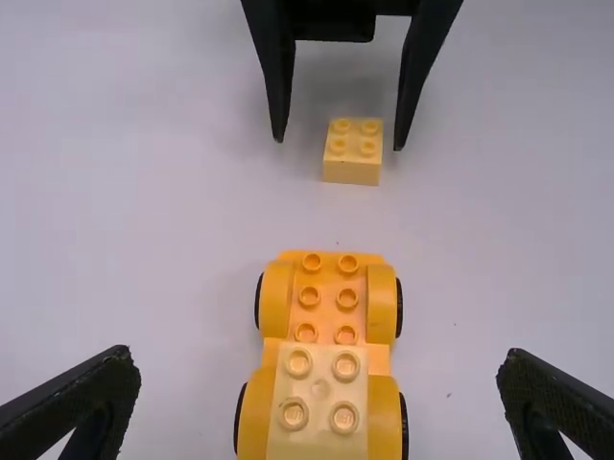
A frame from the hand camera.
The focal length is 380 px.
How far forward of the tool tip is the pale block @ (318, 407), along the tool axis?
14mm in the pointing direction.
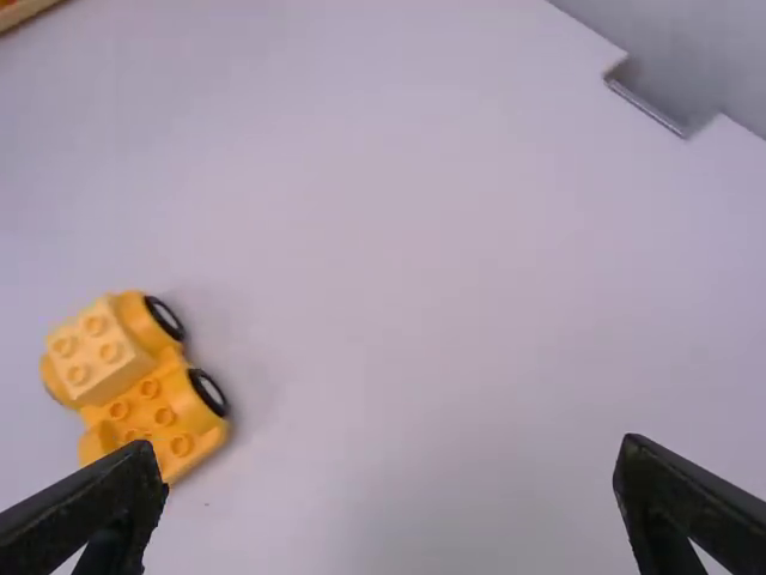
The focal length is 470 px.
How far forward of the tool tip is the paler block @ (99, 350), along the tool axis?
102mm in the pointing direction.
